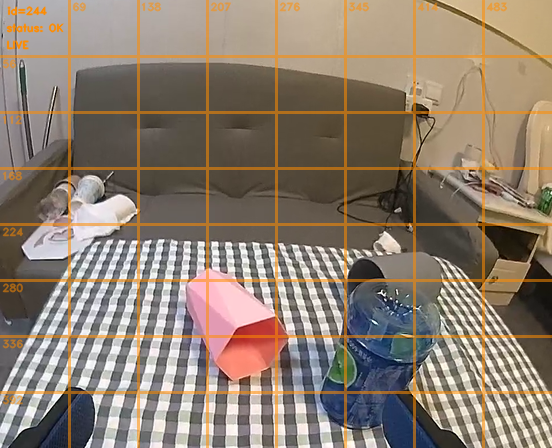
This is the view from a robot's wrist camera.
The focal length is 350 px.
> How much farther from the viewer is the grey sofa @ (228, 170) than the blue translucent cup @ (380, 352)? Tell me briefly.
My estimate is 919 mm.
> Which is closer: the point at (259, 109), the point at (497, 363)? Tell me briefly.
Pretty sure it's the point at (497, 363).
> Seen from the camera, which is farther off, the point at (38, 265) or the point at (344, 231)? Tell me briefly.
It would be the point at (344, 231).
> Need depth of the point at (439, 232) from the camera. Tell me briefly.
It's 1010 mm away.
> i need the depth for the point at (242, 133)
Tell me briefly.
It's roughly 1093 mm from the lens.
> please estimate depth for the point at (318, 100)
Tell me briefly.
Approximately 1093 mm.
